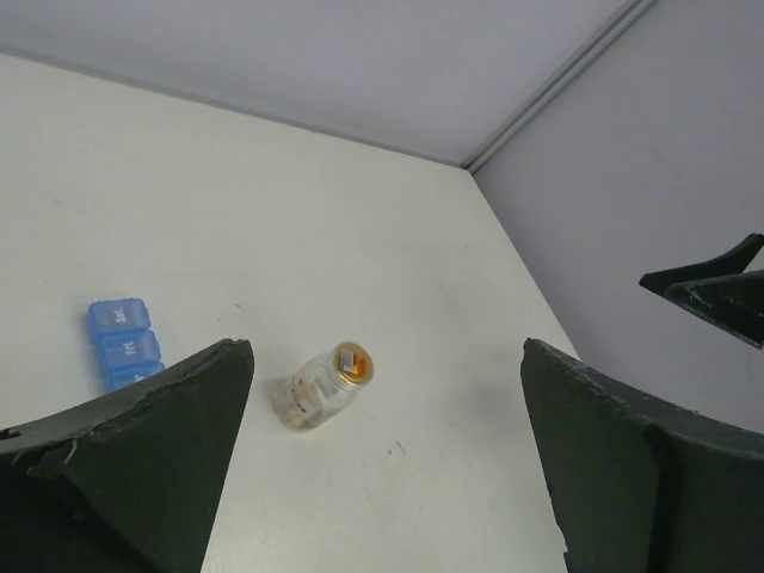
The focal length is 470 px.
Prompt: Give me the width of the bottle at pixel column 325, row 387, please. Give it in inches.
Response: 1.9

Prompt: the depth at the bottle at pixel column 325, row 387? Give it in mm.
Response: 374

